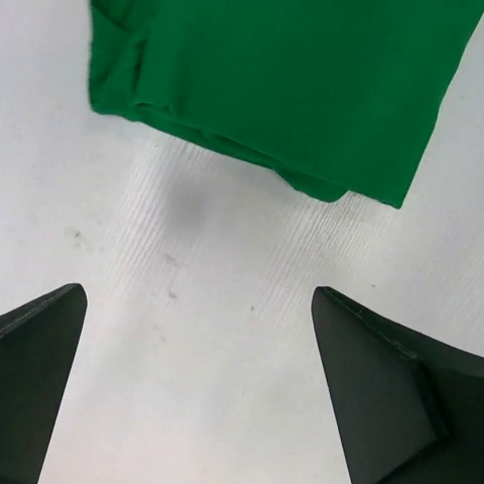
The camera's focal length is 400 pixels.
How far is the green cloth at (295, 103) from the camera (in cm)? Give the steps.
Actual size ~ 22.6 cm
Endpoints: (91, 103), (440, 103)
Apparent size = 440 - 91 = 349 px
Distance = focal length * actual size / apparent size = 400 * 22.6 / 349 = 25.9 cm
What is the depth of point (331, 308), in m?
0.13
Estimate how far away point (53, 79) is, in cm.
27.0
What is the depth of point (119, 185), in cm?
28.7
